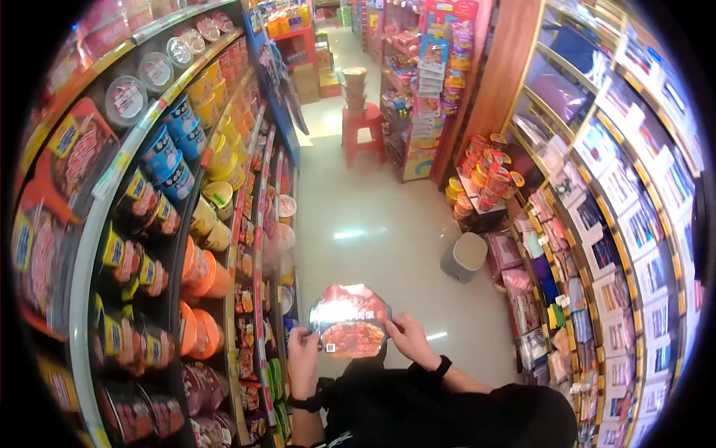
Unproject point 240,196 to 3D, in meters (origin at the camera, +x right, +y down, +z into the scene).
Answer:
(-0.503, -0.131, 0.853)

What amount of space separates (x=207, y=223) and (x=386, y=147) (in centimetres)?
149.0

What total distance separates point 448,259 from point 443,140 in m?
0.81

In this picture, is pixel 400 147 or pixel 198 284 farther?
pixel 400 147

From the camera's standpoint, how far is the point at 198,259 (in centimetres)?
49.5

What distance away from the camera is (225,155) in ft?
2.36

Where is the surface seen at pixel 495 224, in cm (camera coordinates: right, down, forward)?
(97.7, -2.9, 146.8)

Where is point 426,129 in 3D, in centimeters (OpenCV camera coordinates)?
(40.8, -62.1, 131.2)

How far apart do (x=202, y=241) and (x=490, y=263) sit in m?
1.65

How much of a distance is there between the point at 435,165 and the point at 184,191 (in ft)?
5.20

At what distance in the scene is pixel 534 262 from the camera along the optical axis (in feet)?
3.60

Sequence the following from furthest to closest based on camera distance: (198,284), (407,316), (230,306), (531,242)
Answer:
1. (531,242)
2. (230,306)
3. (198,284)
4. (407,316)

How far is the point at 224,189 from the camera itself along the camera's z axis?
0.76 m

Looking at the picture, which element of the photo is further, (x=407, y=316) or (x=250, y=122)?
(x=250, y=122)

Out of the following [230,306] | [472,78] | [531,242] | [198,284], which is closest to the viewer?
[198,284]

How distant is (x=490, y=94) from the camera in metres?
0.97

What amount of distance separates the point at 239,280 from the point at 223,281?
7.96 inches

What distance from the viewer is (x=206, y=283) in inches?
21.19

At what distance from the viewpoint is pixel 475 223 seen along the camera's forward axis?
4.893 ft

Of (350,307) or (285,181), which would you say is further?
(285,181)

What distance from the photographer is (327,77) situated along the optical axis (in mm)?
2391

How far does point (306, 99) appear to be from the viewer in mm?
2344

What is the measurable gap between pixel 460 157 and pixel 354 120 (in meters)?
0.78
